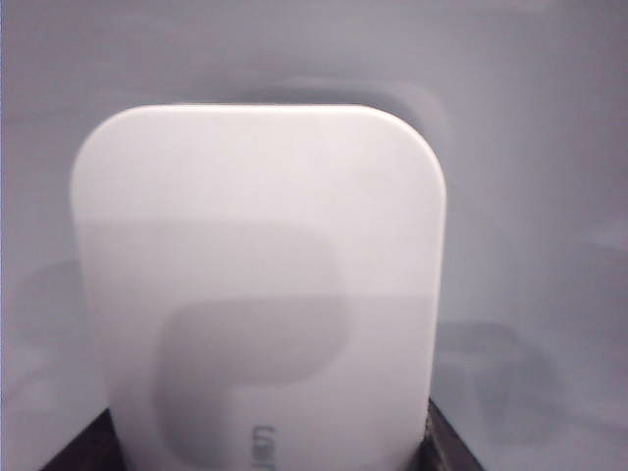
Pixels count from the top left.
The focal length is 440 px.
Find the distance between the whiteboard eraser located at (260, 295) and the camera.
0.077 m
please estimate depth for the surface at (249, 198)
0.073 m
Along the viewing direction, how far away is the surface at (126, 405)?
0.083 m
